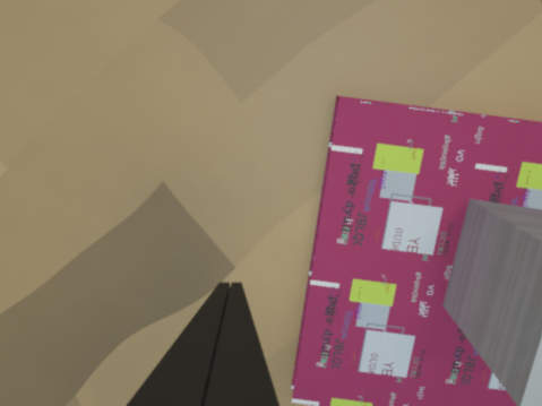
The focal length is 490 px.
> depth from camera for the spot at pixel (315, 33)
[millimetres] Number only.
211
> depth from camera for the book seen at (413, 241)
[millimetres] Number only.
219
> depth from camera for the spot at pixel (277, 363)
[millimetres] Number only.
248
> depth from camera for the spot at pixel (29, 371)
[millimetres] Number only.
251
